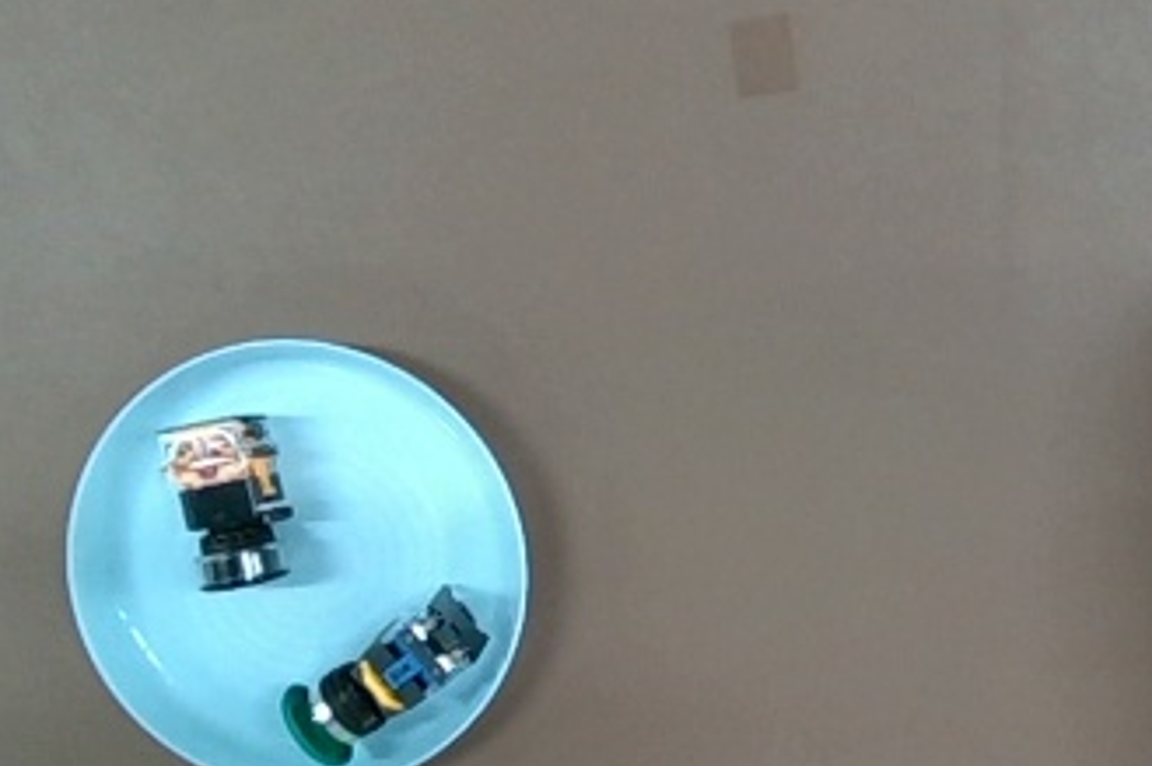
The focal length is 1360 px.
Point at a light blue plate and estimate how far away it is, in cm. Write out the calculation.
Position in the image: (404, 501)
Endpoints: (68, 566), (526, 566)
Size in pixels = 526 - 68 = 458 px
Actual size ≈ 18.6 cm
Distance from the camera = focal length × actual size / size in pixels = 1360 × 18.6 / 458 = 55.2 cm
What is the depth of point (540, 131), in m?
0.536
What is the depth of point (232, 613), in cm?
56.0
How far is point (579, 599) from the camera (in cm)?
56.1
